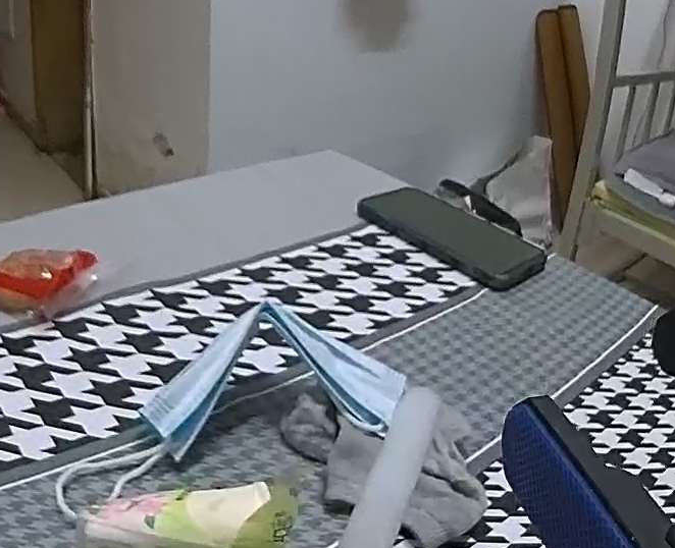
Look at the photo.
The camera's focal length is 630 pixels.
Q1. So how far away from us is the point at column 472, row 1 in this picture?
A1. Roughly 1846 millimetres.

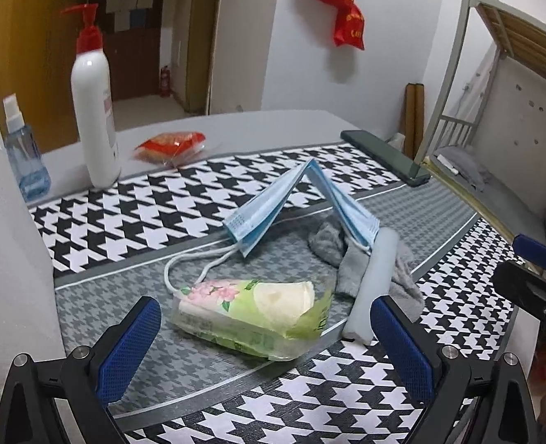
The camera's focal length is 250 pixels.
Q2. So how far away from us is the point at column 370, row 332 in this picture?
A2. Roughly 152 millimetres.

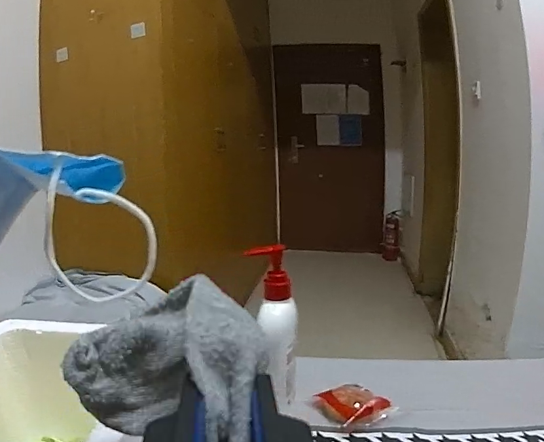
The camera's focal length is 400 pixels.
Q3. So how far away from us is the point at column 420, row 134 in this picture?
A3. Roughly 2824 millimetres.

